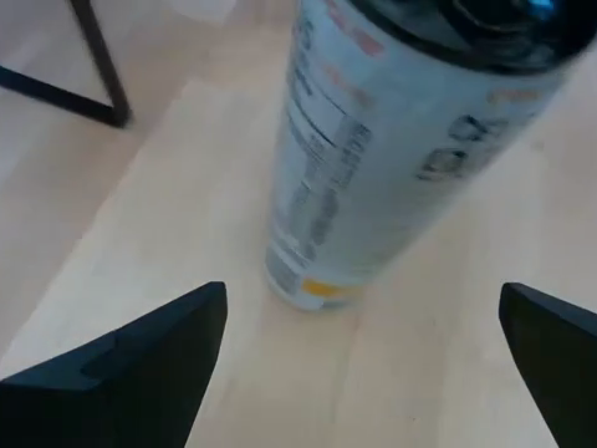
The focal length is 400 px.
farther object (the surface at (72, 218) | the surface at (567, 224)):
surface at (567, 224)
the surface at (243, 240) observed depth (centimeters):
20.9
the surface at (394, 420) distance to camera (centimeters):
18.1
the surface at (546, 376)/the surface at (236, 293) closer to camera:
surface at (546, 376)
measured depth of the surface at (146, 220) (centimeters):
20.7
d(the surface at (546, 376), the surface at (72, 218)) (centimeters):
20.6
